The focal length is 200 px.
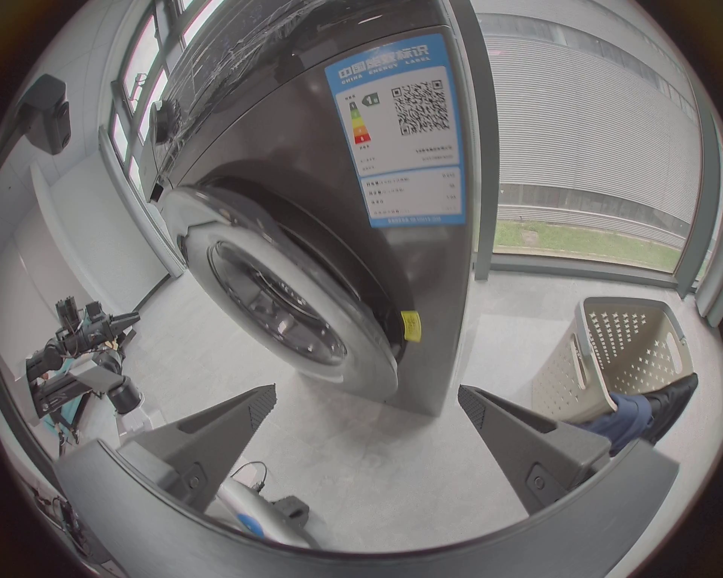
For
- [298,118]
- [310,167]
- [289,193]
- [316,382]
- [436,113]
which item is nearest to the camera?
[436,113]

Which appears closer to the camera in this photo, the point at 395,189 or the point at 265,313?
the point at 395,189

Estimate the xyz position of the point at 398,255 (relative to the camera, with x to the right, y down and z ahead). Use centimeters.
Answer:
(2.8, -2.6, 15.0)

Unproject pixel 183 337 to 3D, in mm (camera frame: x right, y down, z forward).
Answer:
(-1361, 375, 1150)

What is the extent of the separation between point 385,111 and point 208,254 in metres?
0.335

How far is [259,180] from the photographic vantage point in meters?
0.144

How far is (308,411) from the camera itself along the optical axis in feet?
1.985

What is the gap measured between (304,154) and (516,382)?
0.745 meters

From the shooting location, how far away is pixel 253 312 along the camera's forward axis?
0.421m

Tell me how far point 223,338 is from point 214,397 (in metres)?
0.392

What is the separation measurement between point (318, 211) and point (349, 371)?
24.6 centimetres

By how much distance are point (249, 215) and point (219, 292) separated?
342 mm

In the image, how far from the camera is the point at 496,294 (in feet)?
2.445

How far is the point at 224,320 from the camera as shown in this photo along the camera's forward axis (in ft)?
3.774

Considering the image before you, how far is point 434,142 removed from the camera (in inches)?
3.37

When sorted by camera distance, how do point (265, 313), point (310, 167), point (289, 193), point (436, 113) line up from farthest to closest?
point (265, 313)
point (289, 193)
point (310, 167)
point (436, 113)

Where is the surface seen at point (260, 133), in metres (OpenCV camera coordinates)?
(-0.075, -0.115, 0.111)

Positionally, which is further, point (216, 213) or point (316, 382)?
point (316, 382)

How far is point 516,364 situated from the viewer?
1.706 ft

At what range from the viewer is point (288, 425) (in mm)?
578

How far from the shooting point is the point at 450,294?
157 mm

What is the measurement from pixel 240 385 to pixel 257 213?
0.921 metres

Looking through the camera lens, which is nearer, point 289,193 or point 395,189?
point 395,189
